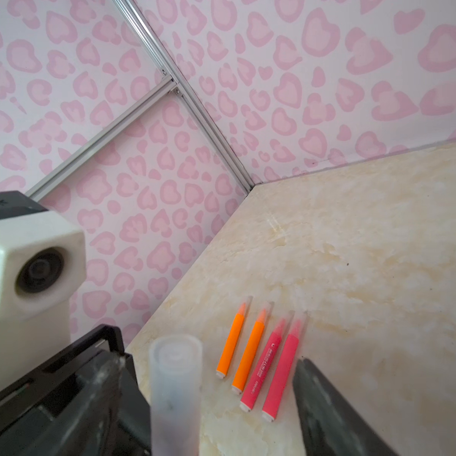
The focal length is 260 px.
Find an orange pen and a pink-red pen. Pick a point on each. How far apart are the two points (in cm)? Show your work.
Orange pen: at (231, 341), depth ≈ 40.4 cm
Pink-red pen: at (279, 380), depth ≈ 30.9 cm
Gap in the image plane ≈ 4.9 cm
Depth gap = 40.4 - 30.9 = 9.5 cm
Distance = sqrt(gap in the image plane^2 + depth gap^2) = sqrt(4.9^2 + 9.5^2) = 10.7 cm
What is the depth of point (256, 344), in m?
0.373
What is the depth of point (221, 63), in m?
0.649
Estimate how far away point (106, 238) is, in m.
0.702
